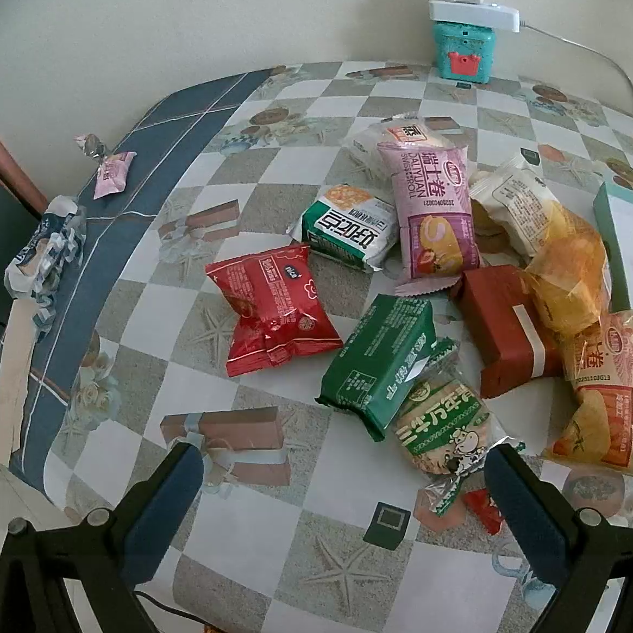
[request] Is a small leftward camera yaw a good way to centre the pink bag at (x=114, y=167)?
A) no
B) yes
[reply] B)
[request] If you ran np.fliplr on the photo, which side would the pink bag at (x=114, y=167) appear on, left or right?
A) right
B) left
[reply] A)
